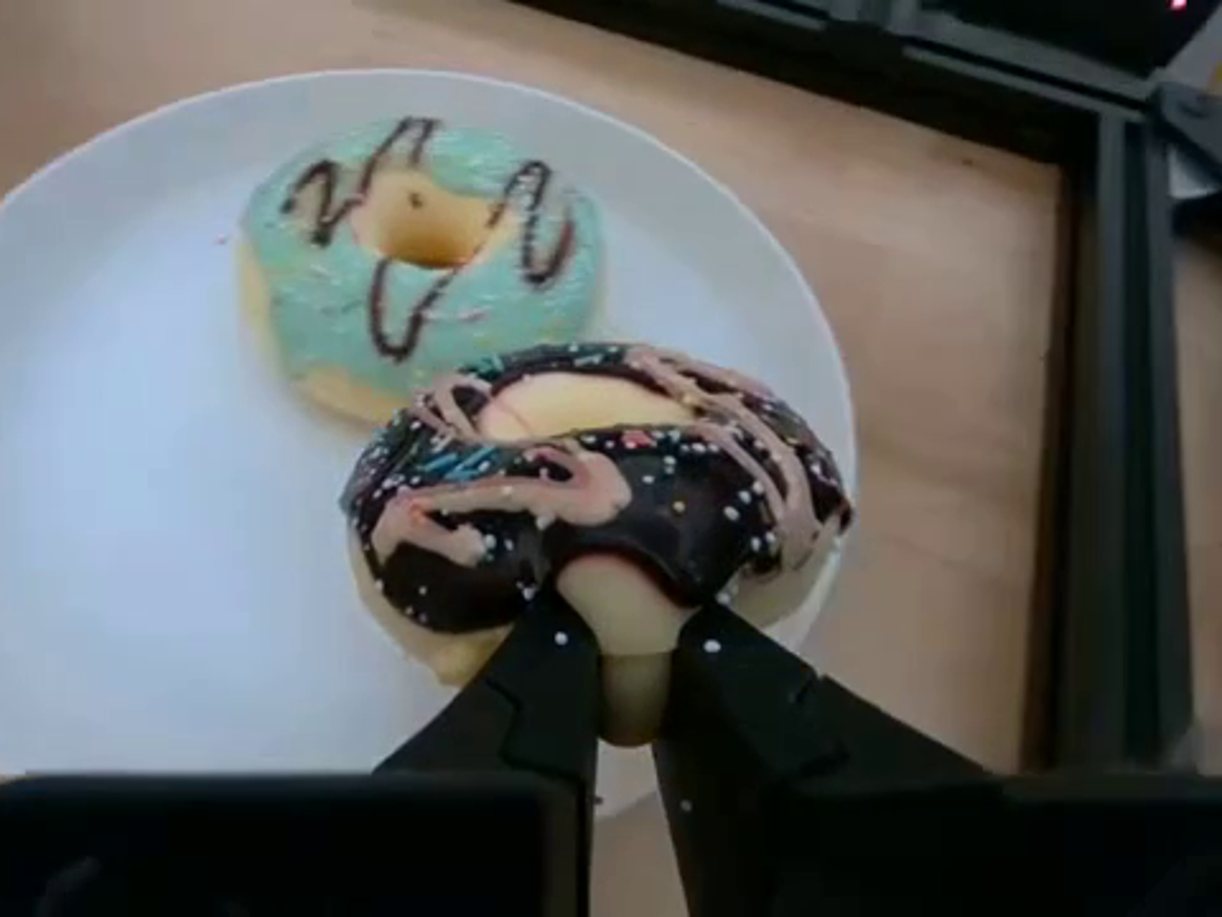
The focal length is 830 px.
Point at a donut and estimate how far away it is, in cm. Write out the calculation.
Position in the image: (418, 253)
Edges: (258, 322), (575, 188)
Size in the image = sqrt((575 - 258)^2 + (322 - 188)^2) = 344 px
True size: about 8.3 cm
Depth = focal length * true size / size in the image = 830 * 8.3 / 344 = 20.0 cm
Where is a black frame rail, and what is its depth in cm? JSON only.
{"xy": [894, 54], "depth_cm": 27.0}
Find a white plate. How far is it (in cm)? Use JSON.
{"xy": [95, 472], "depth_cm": 17.3}
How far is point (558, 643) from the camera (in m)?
0.083
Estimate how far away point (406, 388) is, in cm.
17.3
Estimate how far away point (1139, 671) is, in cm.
16.7
